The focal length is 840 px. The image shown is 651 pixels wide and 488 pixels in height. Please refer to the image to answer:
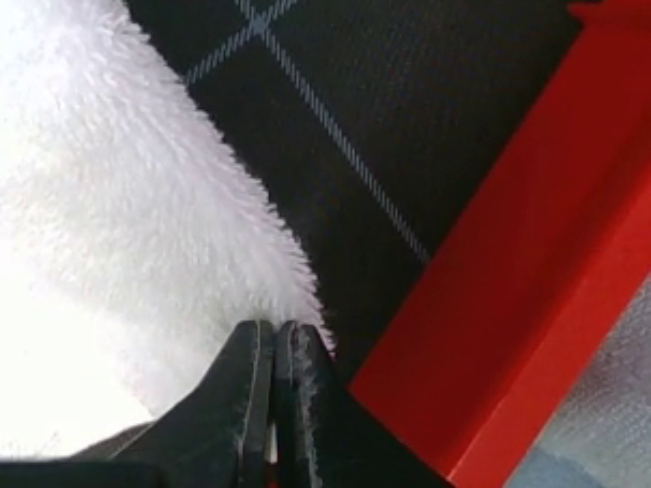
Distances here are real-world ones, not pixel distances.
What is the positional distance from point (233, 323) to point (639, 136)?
8.1cm

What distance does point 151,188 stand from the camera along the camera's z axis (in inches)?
5.70

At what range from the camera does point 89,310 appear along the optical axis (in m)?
0.16

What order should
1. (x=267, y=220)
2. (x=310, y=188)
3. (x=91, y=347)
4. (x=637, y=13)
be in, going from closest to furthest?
(x=267, y=220)
(x=91, y=347)
(x=637, y=13)
(x=310, y=188)

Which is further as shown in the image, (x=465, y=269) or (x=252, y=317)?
(x=465, y=269)

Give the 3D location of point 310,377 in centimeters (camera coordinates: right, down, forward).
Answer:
(-0.2, 1.8, 11.5)

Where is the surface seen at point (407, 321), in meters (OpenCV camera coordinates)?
(0.021, 0.020, 0.215)

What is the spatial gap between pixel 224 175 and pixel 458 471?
6.7 centimetres

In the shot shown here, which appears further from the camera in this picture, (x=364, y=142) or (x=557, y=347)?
(x=364, y=142)

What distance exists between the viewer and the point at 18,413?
17.6 centimetres

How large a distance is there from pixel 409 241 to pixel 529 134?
4.1 centimetres

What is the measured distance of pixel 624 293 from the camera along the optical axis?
5.98 inches

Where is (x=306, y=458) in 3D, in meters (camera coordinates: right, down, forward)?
(-0.002, 0.022, 0.087)

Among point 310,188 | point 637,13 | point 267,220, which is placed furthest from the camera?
point 310,188

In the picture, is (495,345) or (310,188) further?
(310,188)

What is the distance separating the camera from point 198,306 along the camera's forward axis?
0.494 feet

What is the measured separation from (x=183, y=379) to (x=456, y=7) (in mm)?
116

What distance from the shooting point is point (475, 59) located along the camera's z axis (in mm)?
217

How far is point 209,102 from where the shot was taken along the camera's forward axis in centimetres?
19.7

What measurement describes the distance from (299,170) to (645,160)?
0.09 meters

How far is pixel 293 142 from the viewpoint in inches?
8.14

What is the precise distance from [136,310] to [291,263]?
0.03 metres

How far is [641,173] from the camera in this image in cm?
14.9
